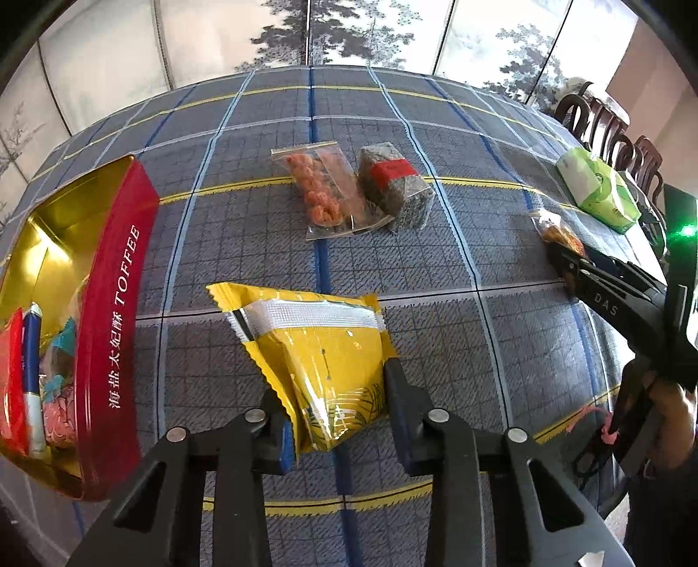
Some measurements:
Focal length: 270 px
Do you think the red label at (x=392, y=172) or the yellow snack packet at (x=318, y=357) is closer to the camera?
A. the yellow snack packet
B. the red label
A
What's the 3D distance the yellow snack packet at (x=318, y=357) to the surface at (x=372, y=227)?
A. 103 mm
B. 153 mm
A
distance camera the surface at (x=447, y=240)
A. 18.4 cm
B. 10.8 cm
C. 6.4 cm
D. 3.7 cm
A
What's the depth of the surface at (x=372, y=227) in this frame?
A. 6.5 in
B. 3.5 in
A
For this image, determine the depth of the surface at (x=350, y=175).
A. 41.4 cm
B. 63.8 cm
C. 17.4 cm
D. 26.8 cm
C
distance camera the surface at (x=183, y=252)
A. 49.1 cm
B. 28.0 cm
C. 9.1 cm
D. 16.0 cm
D
